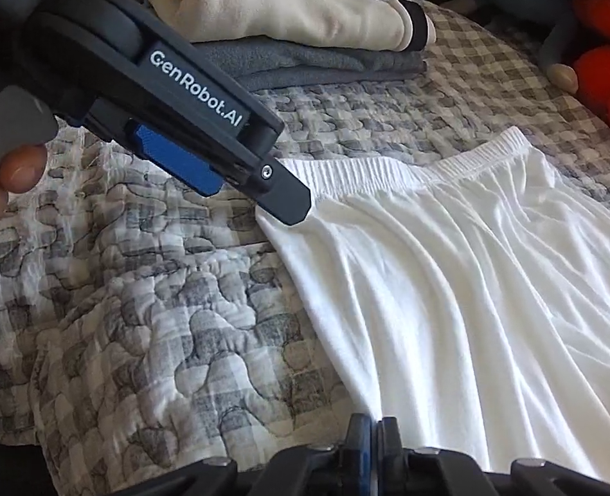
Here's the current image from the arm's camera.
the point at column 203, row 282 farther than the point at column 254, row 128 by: 0.065 m
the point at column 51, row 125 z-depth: 0.152 m
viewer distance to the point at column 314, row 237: 0.248 m
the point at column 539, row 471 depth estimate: 0.073 m
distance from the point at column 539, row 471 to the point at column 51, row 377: 0.220 m
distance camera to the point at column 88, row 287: 0.240 m
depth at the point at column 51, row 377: 0.209 m
